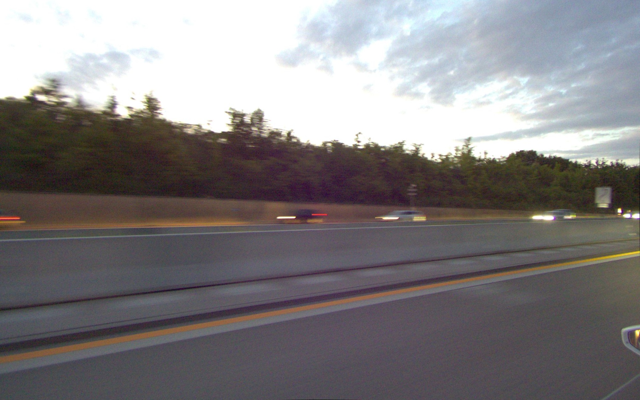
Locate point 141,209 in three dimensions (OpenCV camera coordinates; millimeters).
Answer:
(-16489, 662, 29970)

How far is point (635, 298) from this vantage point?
5355 mm

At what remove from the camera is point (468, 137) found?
7164 cm

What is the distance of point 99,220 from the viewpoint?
28269mm

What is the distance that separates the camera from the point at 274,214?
118 feet

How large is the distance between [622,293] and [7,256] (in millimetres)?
9385

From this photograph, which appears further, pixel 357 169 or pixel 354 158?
pixel 354 158

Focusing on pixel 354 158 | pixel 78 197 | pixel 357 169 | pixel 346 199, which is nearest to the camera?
pixel 78 197

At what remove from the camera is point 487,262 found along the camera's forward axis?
7.97m

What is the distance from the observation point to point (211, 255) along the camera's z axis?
18.2 feet

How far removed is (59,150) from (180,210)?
1193 cm

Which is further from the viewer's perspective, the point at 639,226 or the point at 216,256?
the point at 639,226

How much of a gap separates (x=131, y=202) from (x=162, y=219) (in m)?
2.91

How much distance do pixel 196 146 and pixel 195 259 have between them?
133ft

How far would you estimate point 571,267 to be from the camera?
7804 mm

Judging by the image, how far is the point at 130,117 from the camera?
124 ft

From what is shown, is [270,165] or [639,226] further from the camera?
[270,165]

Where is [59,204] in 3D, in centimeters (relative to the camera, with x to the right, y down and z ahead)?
(-2171, 20, 2708)

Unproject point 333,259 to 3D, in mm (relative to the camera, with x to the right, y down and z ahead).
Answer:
(220, 1116, 6646)

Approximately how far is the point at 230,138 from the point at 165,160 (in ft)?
35.4

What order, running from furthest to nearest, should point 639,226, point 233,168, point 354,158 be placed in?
1. point 354,158
2. point 233,168
3. point 639,226

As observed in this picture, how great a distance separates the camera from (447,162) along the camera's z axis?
59096 millimetres

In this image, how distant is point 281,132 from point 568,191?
68581mm
